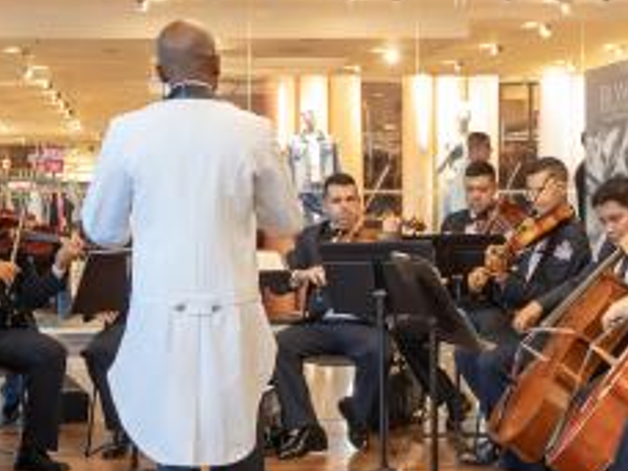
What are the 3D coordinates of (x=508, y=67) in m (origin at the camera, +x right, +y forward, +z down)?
(1.40, 11.32, -1.21)

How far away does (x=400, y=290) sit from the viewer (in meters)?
4.66

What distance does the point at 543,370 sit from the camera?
188 inches

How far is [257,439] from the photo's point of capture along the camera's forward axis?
4056 mm

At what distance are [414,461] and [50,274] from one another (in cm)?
174

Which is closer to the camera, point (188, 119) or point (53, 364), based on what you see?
point (188, 119)

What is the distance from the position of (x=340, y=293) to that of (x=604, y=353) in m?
1.26

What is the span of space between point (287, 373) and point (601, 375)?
2.58 m

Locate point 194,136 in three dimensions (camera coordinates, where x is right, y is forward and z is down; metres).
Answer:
(-0.30, 3.94, -0.25)

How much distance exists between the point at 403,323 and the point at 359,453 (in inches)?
35.3

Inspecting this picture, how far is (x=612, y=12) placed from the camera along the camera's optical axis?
11.2 m

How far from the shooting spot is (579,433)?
14.0 feet

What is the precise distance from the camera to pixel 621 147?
998cm

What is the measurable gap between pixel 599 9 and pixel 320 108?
210 cm

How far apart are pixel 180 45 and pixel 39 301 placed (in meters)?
2.93

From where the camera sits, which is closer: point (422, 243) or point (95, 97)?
point (422, 243)

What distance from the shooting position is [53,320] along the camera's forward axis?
10777 mm

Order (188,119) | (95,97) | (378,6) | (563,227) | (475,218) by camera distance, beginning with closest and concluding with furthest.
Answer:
(188,119), (563,227), (475,218), (378,6), (95,97)

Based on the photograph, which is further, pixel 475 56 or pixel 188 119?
pixel 475 56

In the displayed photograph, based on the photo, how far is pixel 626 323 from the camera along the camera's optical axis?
449 centimetres

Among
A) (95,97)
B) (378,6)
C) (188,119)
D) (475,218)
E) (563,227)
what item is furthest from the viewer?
(95,97)

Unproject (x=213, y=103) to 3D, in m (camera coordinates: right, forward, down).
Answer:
(-0.25, 4.01, -0.33)

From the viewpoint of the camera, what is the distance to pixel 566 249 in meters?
6.01
